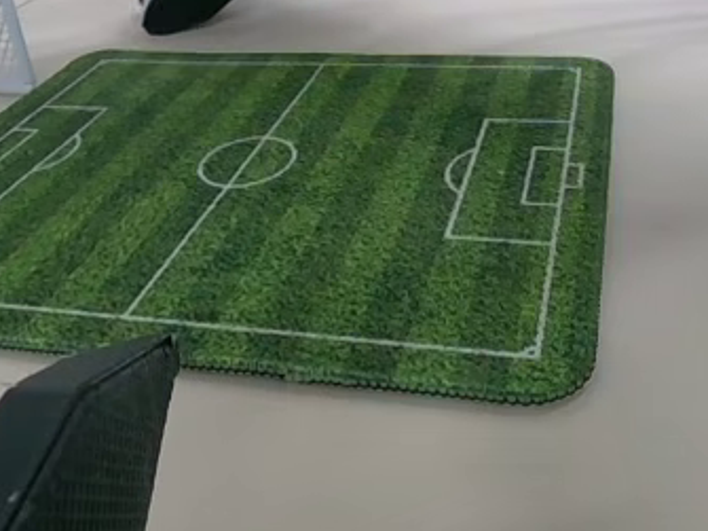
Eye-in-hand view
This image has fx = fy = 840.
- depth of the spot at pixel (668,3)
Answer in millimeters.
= 376
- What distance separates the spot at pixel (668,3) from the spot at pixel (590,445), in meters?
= 0.277
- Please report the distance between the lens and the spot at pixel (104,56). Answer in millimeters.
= 383
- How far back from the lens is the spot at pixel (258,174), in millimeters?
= 274
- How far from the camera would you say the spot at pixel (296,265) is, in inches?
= 9.0
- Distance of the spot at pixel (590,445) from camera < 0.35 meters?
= Yep.
